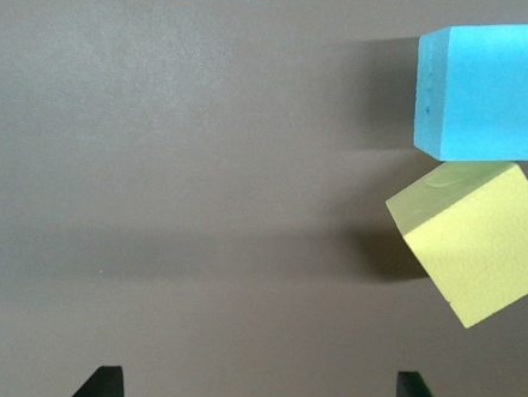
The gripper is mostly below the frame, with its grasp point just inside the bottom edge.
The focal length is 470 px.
How far up or down in the gripper frame must the TCP shift to be aligned with the blue block located at (x=499, y=88)? up by 115 millimeters
Please estimate the fingertips' distance from the yellow block located at (x=473, y=222). 124 millimeters
Could you work out how far sideways the hand must move to line up with the blue block located at (x=499, y=88)? right by 101 millimeters
How far in front of the tool tip does the blue block located at (x=499, y=88) sit along the tool axis, ignoring sideways offset? 46 millimeters
